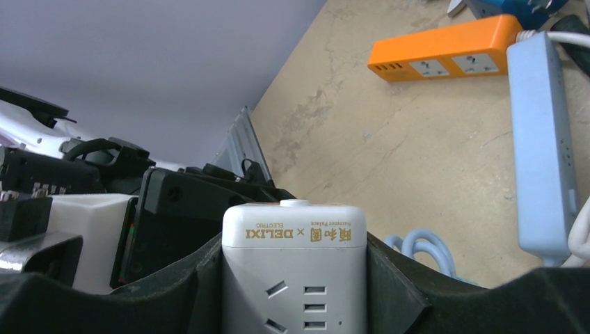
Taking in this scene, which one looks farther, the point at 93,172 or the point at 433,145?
the point at 433,145

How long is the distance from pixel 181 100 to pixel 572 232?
0.681 meters

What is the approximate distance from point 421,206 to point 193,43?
53.4cm

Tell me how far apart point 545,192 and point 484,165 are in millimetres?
78

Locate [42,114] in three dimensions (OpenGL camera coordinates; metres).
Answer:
(-0.352, 0.077, -0.406)

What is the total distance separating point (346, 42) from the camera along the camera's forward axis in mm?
504

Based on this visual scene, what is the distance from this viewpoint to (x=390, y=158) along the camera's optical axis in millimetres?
362

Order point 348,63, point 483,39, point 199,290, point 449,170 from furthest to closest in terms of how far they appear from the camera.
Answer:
point 348,63, point 449,170, point 483,39, point 199,290

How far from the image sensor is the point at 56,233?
0.412 feet

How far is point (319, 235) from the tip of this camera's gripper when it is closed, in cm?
5.0

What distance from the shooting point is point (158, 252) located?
0.158 m

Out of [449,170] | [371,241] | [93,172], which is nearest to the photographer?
[371,241]

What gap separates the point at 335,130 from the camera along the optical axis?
1.503 feet

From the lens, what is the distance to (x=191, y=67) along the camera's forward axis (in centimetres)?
63.1

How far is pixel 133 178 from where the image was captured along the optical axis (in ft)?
0.833

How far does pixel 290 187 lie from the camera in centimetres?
49.9

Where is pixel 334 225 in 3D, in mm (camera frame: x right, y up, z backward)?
(11, -18, -100)

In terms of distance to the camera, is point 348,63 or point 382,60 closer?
point 382,60

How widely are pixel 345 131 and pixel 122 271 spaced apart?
0.342 metres

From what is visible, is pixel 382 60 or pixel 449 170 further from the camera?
pixel 382 60

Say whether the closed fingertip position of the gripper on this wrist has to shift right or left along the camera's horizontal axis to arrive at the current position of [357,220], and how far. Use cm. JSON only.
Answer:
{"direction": "right", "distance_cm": 2.1}

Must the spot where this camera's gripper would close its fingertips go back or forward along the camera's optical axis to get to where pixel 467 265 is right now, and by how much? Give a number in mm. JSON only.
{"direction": "forward", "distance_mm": 115}

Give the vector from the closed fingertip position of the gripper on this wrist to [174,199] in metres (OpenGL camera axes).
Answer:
(-0.063, 0.011, -0.007)

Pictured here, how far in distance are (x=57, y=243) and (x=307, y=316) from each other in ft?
0.345

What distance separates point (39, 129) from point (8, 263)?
280 millimetres

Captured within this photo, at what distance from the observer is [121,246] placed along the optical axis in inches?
6.15

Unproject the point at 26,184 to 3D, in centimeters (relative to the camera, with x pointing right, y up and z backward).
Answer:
(-15.7, -0.8, -17.1)
